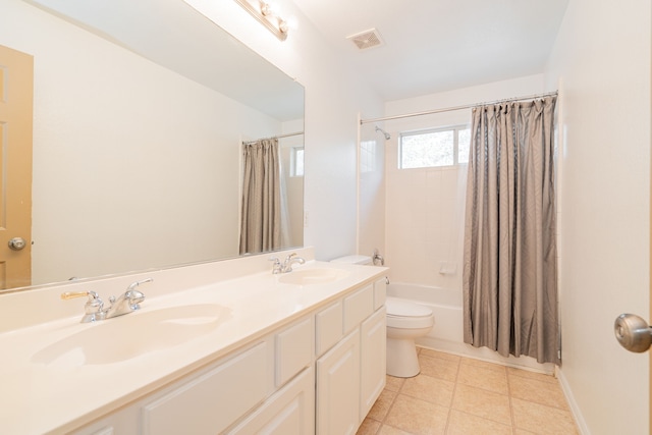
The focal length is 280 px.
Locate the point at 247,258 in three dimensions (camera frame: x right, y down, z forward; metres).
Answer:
(-0.40, 0.21, 1.44)

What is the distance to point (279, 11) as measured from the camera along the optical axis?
5.41ft

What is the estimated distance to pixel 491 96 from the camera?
2.77 m

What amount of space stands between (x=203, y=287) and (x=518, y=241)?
7.19 ft

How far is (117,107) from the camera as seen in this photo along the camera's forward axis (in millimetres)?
956

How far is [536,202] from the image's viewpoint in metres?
2.10

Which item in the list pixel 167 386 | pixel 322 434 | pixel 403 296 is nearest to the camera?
pixel 167 386

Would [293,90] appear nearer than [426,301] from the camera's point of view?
Yes

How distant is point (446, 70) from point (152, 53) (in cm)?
238

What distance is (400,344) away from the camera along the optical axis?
6.77 ft

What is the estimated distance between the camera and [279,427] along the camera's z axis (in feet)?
2.76

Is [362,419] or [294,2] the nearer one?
[362,419]

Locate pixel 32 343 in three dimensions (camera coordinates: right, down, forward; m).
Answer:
(-0.70, 0.30, 0.67)

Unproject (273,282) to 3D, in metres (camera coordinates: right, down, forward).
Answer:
(-0.25, 0.31, 1.33)

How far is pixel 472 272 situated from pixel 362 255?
931 millimetres

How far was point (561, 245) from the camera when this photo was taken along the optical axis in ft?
6.45

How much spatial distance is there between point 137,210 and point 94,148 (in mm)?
234

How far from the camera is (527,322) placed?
6.99 ft

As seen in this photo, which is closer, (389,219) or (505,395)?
(505,395)

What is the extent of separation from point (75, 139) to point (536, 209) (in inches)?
104

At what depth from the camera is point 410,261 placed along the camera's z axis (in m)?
3.04

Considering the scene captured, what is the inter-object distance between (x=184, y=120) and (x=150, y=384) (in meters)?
1.00

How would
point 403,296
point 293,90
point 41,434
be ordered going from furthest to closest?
point 403,296 → point 293,90 → point 41,434
